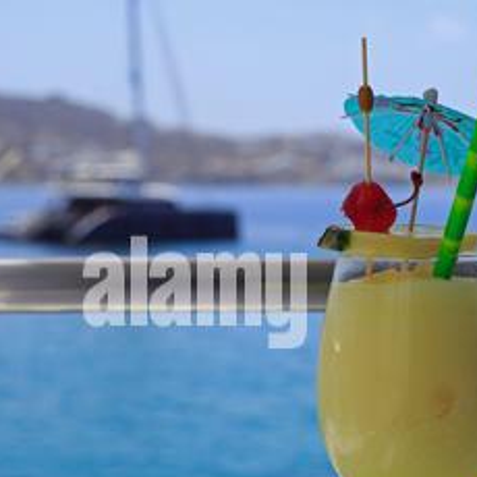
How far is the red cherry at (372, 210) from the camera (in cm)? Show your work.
Edges: (341, 207), (397, 207)
Actual size ≈ 2.7 cm
Size in the image = 397 - 341 = 56 px
Focal length ≈ 1400 px
Distance = focal length · actual size / size in the image = 1400 · 2.7 / 56 = 67.5 cm
